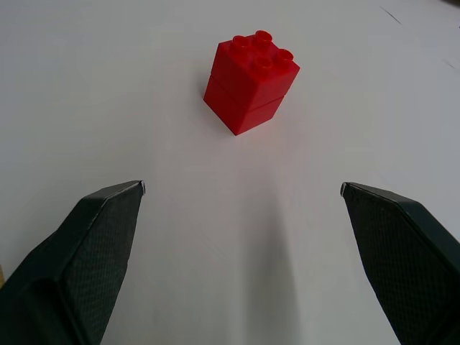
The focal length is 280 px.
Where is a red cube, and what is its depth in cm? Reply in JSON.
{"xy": [251, 84], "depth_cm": 13.7}
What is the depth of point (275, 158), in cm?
16.2
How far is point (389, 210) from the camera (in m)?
0.073
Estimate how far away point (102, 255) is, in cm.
6.8
